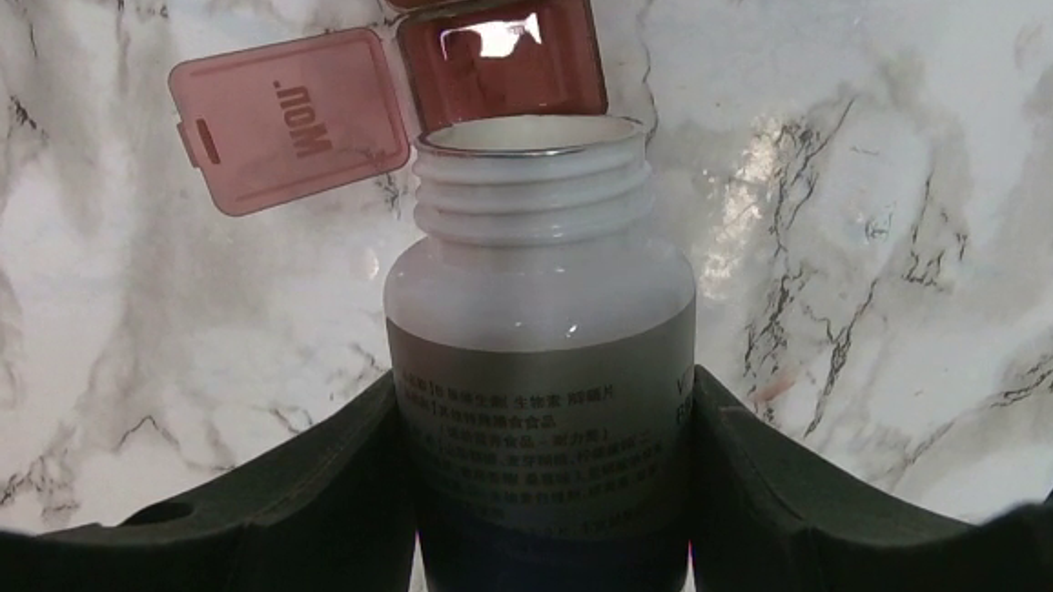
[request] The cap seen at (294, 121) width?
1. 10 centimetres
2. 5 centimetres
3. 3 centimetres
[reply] 3.
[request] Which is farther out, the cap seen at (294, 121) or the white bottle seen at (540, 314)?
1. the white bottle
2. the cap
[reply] 2.
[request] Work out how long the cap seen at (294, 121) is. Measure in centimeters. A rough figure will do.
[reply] 4 centimetres
